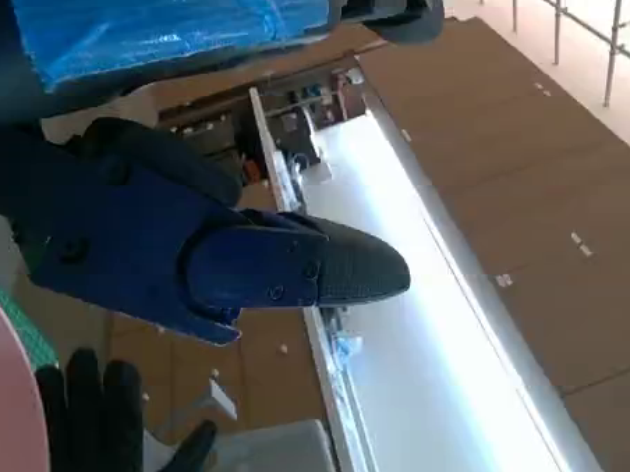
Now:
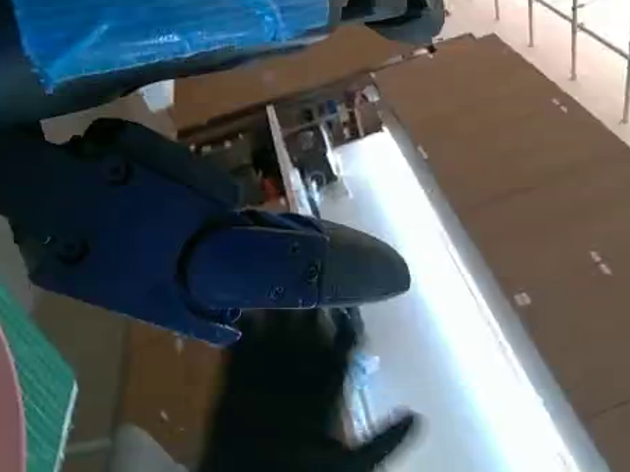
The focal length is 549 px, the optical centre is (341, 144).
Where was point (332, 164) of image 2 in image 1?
[315, 147]
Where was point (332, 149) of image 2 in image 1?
[315, 132]
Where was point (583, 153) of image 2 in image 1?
[565, 137]
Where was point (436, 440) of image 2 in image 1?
[419, 419]
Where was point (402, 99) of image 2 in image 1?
[387, 83]
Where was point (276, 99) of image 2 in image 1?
[260, 81]
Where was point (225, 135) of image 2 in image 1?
[207, 117]
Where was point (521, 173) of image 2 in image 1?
[505, 156]
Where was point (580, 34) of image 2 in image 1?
[563, 18]
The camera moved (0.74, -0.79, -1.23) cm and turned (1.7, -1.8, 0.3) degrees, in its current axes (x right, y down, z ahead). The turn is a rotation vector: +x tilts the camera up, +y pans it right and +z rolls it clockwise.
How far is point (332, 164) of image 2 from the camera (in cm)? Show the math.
Same point in image 1: (315, 147)
Lens distortion: small
Corrected for the turn = (315, 147) rotated by (-1.7, 1.8, -0.3) degrees = (332, 163)
Disparity in y = 163 - 164 = -1 px, too small to triangulate
Depth: about 329.7 cm
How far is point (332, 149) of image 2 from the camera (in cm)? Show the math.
Same point in image 1: (315, 132)
Lens distortion: small
Corrected for the turn = (315, 132) rotated by (-1.7, 1.8, -0.3) degrees = (332, 148)
Disparity in y = 148 - 149 = -1 px, too small to triangulate
Depth: about 349.6 cm
